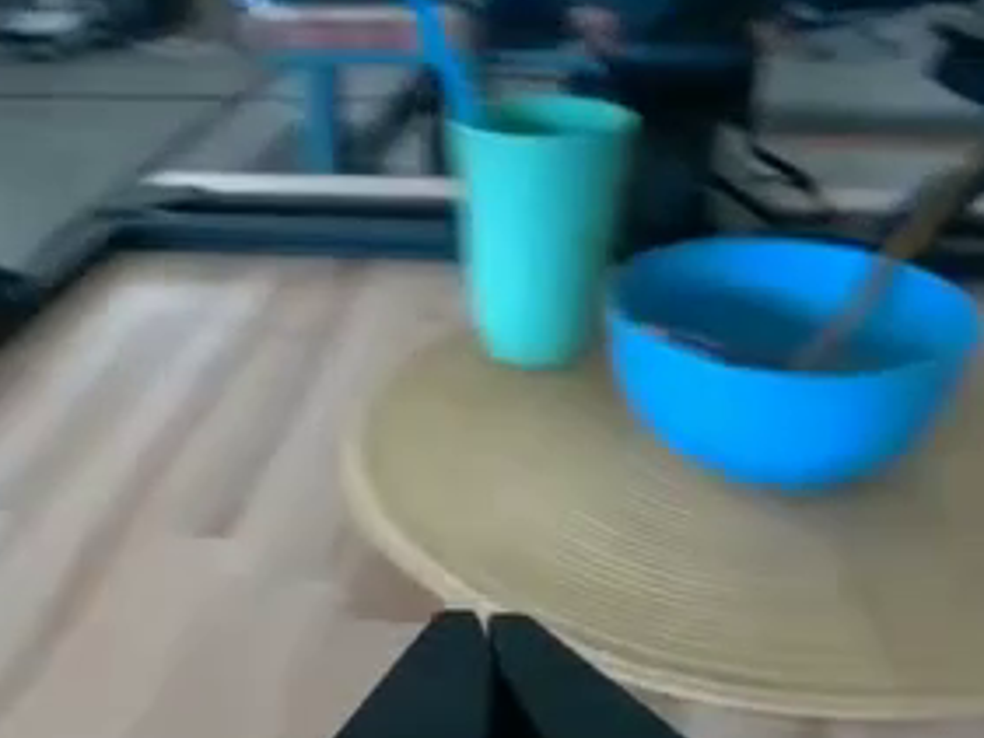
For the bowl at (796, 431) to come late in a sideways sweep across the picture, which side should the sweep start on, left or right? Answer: left
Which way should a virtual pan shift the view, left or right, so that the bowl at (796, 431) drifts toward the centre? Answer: right
